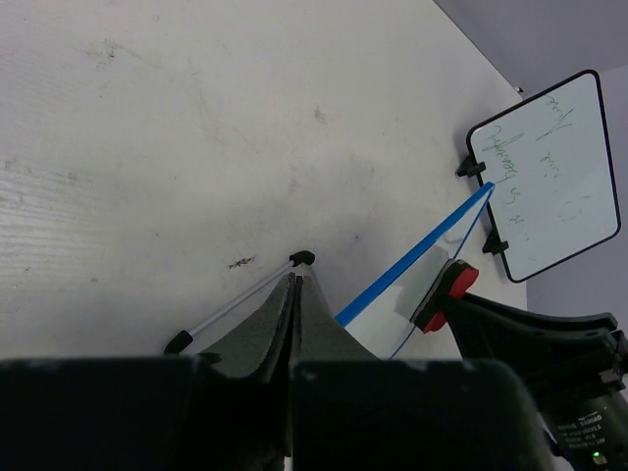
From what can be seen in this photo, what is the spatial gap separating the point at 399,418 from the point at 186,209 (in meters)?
0.271

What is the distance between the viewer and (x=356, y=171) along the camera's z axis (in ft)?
1.377

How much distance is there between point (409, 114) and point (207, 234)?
335 millimetres

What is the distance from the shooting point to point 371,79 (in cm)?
44.7

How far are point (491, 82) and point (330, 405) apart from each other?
0.815 meters

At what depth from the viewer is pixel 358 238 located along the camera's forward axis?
16.36 inches

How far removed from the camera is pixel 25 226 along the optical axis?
0.212 m

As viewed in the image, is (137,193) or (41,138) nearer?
(41,138)

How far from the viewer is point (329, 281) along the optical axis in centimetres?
38.1

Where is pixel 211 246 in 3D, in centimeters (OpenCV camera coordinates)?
(-7.6, 0.5, 29.2)

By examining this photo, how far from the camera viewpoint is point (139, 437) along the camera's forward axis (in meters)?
0.029

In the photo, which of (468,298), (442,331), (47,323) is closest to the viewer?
(47,323)

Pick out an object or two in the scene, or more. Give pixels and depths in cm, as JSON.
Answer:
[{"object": "black-tipped foot rod", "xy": [235, 302], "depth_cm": 30.4}]

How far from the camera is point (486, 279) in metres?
0.648

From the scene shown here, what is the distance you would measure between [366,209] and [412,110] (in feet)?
0.573

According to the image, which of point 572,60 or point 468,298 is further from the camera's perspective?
point 572,60

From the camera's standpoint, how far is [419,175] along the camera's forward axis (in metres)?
0.512

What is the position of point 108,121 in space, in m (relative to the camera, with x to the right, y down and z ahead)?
(-0.130, -0.076, 0.244)
